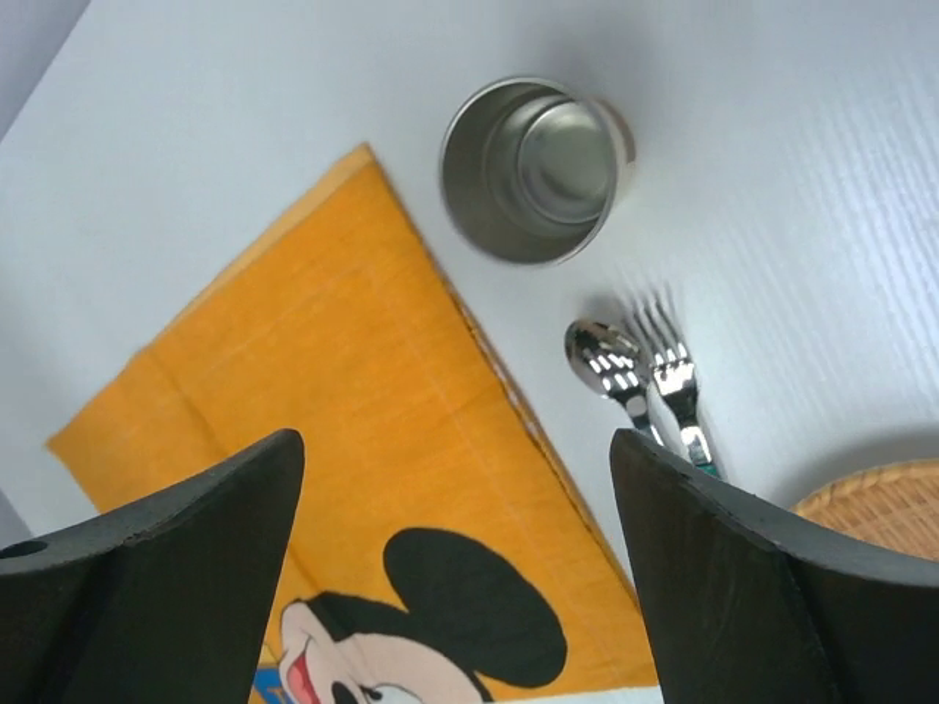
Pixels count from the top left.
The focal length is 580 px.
[INFO] the cloth at (451, 578) axial distance ahead of gripper: 0.076 m
[INFO] jaw tips to the cup forward along the approach axis: 0.200 m
[INFO] the metal spoon forward distance from tips along the gripper's axis: 0.122 m
[INFO] tool tip to the matching fork along axis: 0.120 m
[INFO] L/R offset from the fingertips to the metal spoon: right: 0.078 m
